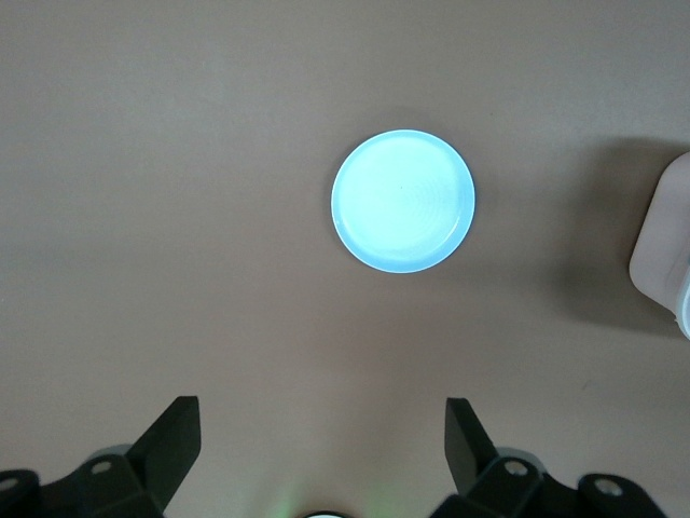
Edge to edge, the blue plate spans 18.6cm.
The camera is separated from the blue plate by 55.3cm.
